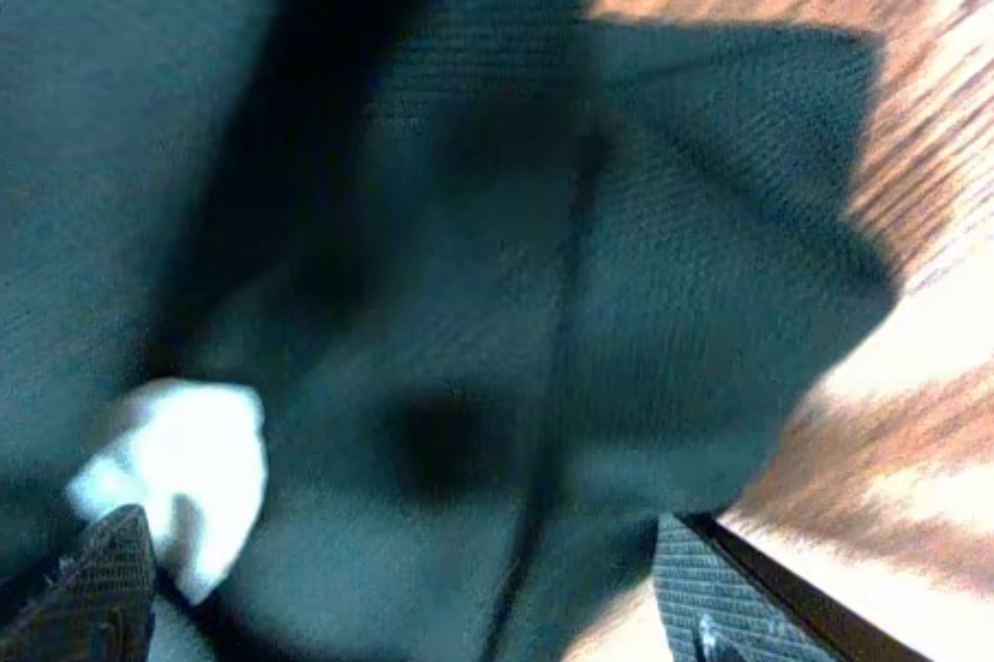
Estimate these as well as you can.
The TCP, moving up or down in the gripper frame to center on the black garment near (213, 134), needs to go 2.0 inches up.
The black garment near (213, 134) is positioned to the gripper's left.
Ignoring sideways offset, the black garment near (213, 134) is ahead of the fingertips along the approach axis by 0.6 inches.
